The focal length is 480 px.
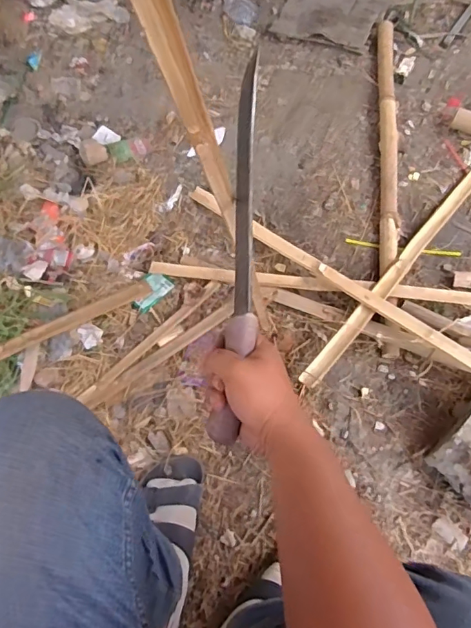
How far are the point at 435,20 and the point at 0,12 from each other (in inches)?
45.62

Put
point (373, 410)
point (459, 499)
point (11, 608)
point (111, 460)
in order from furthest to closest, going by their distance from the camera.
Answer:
point (373, 410) → point (459, 499) → point (111, 460) → point (11, 608)

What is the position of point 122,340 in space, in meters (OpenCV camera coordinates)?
(-0.218, 0.052, 0.931)

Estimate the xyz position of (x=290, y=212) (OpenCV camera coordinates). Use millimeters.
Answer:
(120, -224, 1060)

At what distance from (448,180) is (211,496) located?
2.797ft

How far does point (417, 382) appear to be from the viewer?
0.879 meters

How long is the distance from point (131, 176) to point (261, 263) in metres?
0.355

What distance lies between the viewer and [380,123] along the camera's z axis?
3.686ft

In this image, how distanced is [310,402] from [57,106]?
922 mm

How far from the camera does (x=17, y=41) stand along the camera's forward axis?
1.236m

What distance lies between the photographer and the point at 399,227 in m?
1.010

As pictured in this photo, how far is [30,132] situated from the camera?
112.1 cm

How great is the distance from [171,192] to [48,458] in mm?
757

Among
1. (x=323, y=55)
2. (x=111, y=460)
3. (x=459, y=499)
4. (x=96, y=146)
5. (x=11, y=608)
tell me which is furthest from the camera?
(x=323, y=55)

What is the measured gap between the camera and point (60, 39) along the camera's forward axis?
1.254 metres

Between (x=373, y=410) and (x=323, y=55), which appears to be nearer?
(x=373, y=410)

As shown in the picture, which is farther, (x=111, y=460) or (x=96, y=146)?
(x=96, y=146)

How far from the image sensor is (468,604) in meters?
0.382

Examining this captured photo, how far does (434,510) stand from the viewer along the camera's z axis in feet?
2.582

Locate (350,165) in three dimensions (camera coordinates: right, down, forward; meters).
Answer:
(0.264, -0.340, 1.101)

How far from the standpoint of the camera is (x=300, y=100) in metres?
1.181

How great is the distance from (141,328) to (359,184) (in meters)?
0.578

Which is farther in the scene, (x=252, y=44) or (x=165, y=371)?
(x=252, y=44)
